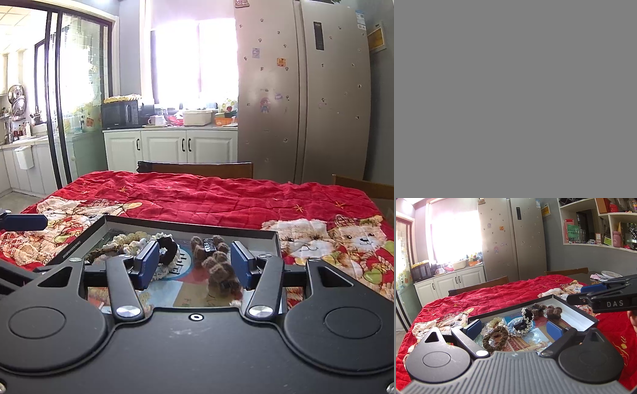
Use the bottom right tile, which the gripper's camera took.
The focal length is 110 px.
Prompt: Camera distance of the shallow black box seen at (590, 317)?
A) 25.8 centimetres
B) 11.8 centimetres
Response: A

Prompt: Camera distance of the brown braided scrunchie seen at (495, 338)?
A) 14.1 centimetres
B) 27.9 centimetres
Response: B

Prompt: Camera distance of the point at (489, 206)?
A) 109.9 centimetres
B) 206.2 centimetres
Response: A

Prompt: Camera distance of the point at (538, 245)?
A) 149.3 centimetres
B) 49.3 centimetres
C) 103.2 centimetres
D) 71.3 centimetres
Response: A

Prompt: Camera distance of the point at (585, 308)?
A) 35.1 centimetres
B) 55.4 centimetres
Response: A

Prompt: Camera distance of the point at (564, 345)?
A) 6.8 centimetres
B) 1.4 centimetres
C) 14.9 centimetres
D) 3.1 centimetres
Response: A

